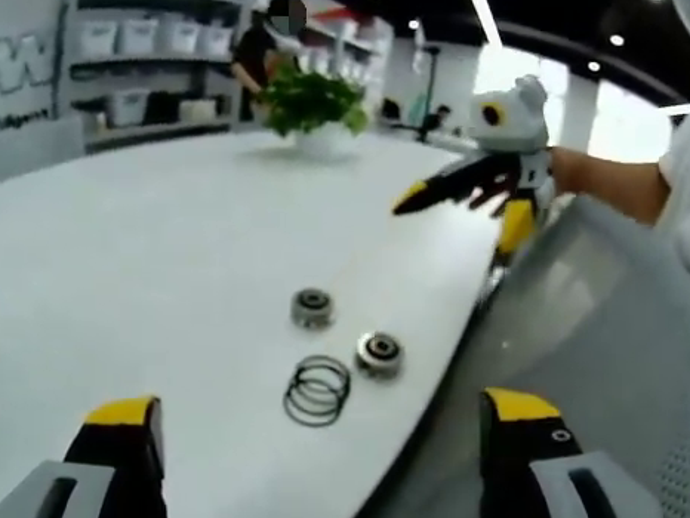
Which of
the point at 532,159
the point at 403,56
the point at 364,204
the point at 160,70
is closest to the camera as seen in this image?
the point at 532,159

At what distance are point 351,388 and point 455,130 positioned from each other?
505.7 cm

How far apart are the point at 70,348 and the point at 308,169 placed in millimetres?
736

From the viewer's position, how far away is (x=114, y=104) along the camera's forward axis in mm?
1639

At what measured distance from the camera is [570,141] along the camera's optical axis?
3.731 m

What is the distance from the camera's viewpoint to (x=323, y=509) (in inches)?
5.84

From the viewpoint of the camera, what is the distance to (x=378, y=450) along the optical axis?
19.4 centimetres

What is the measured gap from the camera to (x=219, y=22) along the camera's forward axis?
215.0cm

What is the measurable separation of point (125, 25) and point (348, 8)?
10.704 ft

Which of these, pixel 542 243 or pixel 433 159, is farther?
pixel 433 159

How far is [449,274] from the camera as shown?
43.4cm

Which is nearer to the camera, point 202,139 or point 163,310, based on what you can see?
point 163,310

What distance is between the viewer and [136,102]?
1.782 meters

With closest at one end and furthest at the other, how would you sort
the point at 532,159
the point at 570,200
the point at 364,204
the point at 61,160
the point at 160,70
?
the point at 532,159
the point at 570,200
the point at 364,204
the point at 61,160
the point at 160,70

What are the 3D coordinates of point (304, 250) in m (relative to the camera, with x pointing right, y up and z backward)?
(-0.055, 0.011, -0.429)

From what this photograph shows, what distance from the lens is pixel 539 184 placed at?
259 millimetres

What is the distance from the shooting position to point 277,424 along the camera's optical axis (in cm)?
20.0

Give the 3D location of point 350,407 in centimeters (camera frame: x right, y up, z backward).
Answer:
(0.6, -11.4, -22.4)

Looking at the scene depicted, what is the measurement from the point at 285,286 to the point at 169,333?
0.140m

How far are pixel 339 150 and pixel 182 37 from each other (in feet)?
5.457

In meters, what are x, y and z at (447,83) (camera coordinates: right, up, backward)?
(1.784, 2.890, -4.502)

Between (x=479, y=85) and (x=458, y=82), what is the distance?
359mm

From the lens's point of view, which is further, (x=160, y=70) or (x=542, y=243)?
(x=160, y=70)
